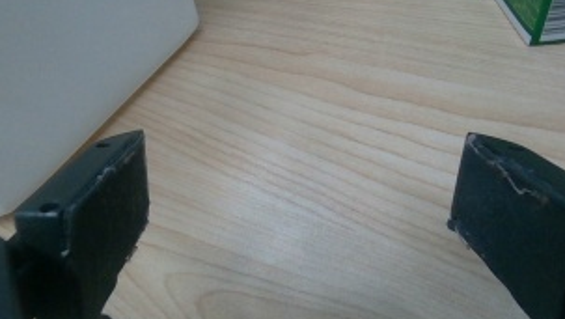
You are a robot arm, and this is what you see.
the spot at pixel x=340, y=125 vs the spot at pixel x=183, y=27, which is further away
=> spot at pixel x=183, y=27
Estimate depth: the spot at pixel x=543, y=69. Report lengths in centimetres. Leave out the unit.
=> 17.8
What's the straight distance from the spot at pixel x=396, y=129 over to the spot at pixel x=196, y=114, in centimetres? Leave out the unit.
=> 9.2
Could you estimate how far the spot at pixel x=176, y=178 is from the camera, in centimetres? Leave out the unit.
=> 17.0
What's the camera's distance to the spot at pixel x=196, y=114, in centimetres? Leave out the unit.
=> 19.4
